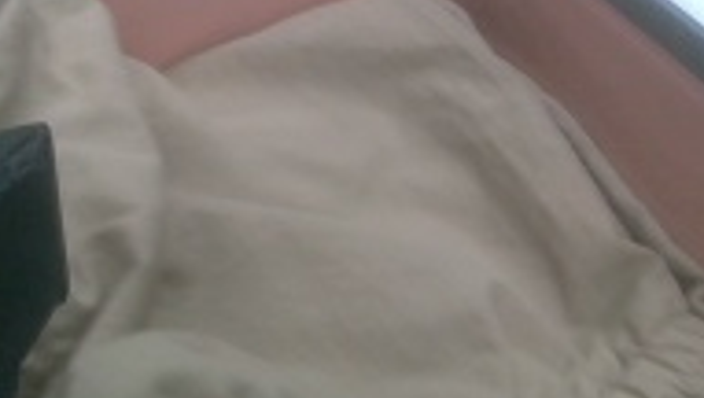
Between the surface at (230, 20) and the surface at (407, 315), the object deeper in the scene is the surface at (230, 20).
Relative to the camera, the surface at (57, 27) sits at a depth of 0.200 m.
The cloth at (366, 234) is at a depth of 0.242 m.
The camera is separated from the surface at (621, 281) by 0.234 m.
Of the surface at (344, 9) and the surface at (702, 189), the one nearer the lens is the surface at (702, 189).
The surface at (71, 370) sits 0.172 m from the camera.
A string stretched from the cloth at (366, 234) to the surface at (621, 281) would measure 0.074 m.
